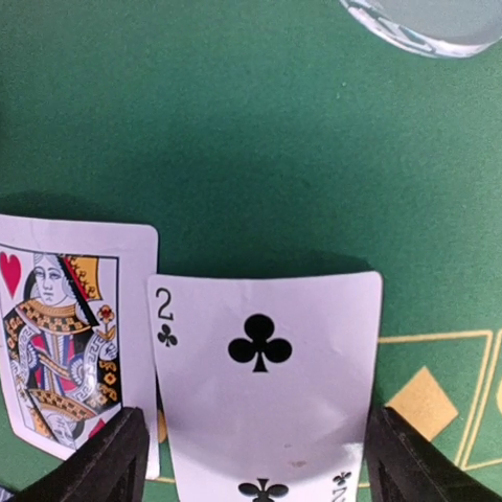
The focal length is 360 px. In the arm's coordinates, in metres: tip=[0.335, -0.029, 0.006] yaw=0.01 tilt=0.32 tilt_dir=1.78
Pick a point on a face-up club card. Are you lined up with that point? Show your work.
Face-up club card: pixel (266, 361)
Spot straight below the gripper: (256, 427)
Error right in the image ≈ 0.002 m
Error up in the image ≈ 0.025 m
Image right, in the arm's axes = (cos(yaw), sin(yaw)) = (cos(0.01), sin(0.01)) = (1.000, 0.010)
Image up, in the arm's axes = (-sin(yaw), cos(yaw)) = (-0.010, 1.000)
Move = error right · image right + error up · image up = 0.002 · (1.000, 0.010) + 0.025 · (-0.010, 1.000) = (0.002, 0.025) m
Target = tip + move = (0.335, -0.029) + (0.002, 0.025) = (0.337, -0.004) m
Length of the move = √(0.002² + 0.025²) = 0.025 m
Lined up (within 0.02 m)? 0.025 ≥ 0.02, so no
